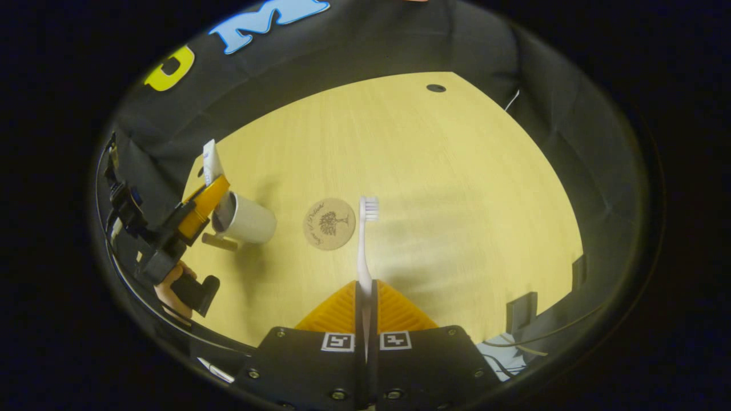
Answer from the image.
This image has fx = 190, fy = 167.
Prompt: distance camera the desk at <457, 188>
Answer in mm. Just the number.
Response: 270

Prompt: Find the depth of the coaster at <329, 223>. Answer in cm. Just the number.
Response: 30.1

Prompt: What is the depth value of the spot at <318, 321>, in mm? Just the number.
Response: 88

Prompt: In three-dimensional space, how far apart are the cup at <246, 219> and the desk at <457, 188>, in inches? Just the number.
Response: 13.3

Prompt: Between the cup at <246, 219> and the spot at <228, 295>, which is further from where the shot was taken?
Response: spot at <228, 295>

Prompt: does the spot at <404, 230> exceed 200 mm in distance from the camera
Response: Yep

